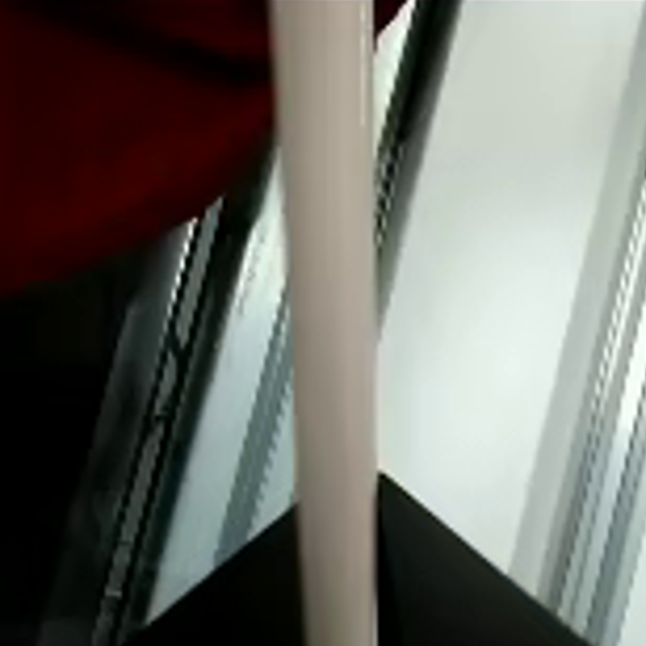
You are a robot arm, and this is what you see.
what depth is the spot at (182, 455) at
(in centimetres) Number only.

27.1

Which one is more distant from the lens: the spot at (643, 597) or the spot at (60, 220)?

spot at (643, 597)

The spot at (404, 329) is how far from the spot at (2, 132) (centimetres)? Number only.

12.0

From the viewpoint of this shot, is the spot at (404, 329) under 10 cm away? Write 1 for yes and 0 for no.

0

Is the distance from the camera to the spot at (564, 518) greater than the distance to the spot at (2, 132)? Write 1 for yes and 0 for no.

1

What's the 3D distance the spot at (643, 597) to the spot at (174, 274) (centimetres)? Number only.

18.2

